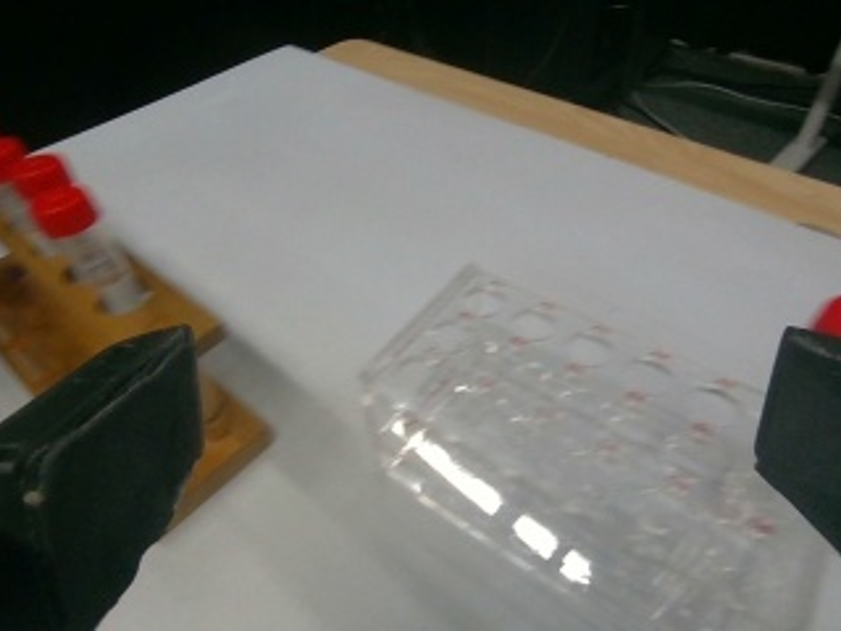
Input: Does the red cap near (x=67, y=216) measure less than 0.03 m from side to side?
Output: yes
